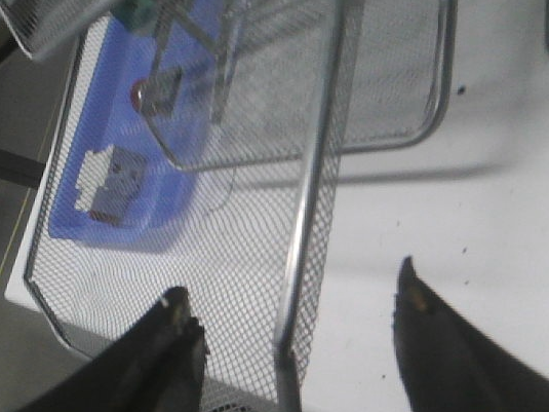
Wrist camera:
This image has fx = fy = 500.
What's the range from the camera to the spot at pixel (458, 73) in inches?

10.5

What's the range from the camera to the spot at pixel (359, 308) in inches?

10.6

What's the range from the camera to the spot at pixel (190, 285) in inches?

15.4

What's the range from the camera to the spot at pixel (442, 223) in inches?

9.7

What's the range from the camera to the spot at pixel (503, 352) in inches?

3.2

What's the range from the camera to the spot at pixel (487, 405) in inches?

2.7

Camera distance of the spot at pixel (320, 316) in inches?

11.3

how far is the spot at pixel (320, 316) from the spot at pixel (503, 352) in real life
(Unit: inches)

8.2

